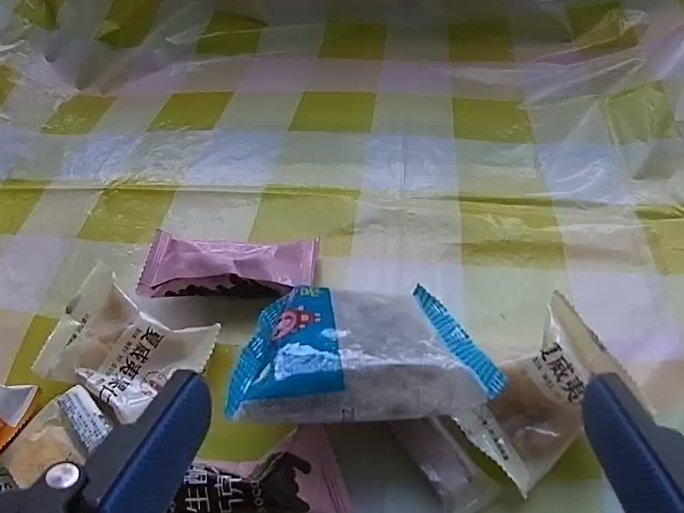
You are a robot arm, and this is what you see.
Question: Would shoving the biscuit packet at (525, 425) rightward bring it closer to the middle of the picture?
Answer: no

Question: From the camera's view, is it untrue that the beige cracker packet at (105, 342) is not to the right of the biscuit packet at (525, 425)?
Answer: no

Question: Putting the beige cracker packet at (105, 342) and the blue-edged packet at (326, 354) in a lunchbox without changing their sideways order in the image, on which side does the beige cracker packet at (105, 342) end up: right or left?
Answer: left

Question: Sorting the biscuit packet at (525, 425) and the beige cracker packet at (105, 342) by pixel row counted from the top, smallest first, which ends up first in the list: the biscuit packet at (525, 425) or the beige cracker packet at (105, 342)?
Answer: the beige cracker packet

